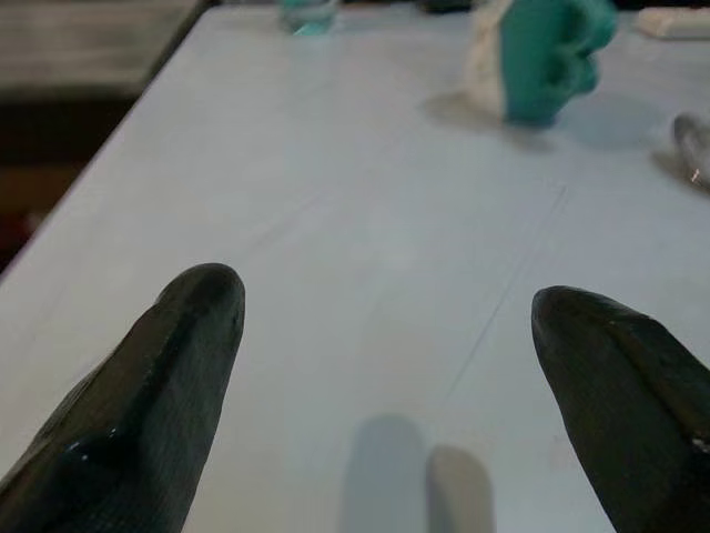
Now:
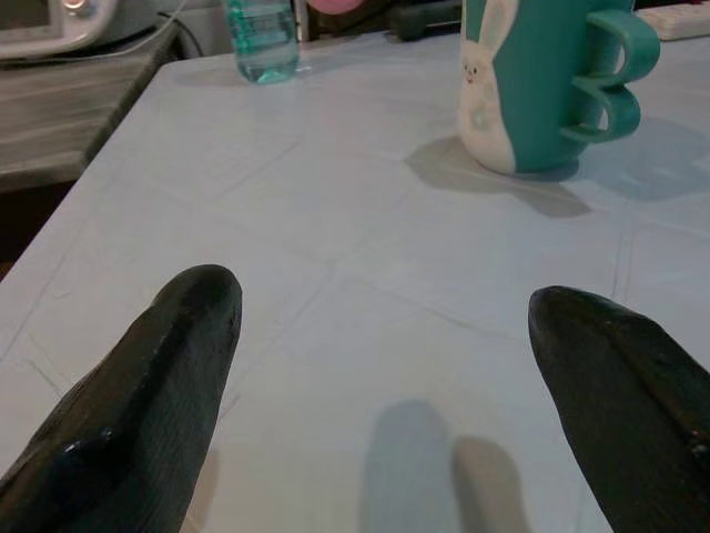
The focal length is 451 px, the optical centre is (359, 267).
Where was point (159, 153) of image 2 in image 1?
[211, 80]
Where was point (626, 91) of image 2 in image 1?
[590, 58]
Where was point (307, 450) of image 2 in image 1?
[333, 262]
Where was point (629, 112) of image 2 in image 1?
[590, 74]
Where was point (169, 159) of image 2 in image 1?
[220, 85]
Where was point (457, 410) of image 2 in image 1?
[436, 252]
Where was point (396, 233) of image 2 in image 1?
[406, 152]
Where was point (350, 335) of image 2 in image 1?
[365, 208]
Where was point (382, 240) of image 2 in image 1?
[394, 155]
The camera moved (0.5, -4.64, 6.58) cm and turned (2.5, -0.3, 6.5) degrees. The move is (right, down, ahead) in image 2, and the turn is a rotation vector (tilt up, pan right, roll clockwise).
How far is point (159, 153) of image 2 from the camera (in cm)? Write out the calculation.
Same point in image 1: (211, 80)
Lens distortion: small
With the camera's turn undone = (211, 80) rotated by (-2.5, 0.3, -6.5) degrees = (197, 120)
Shift in x = 197 - 159 = 38 px
Pixels from centre = 197 - 359 = -162 px
Depth = (focal length × move right - pixels from centre × move ahead) / shift = (451 × 0.5 - (-162) × 6.58) / 38 = (225.5 - (-1065.96)) / 38 = 1291.46 / 38 = 34.0 cm
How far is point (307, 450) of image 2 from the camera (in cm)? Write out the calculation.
Same point in image 1: (333, 262)
Lens distortion: small
With the camera's turn undone = (333, 262) rotated by (-2.5, 0.3, -6.5) degrees = (336, 284)
Shift in y = 284 - 450 = -166 px
Pixels from centre = 284 - 267 = 17 px
Depth = (focal length × move down - pixels from centre × move ahead) / shift = (451 × (-4.64) - 17 × 6.58) / (-166) = (-2092.64 - 111.86) / (-166) = -2204.5 / (-166) = 13.3 cm
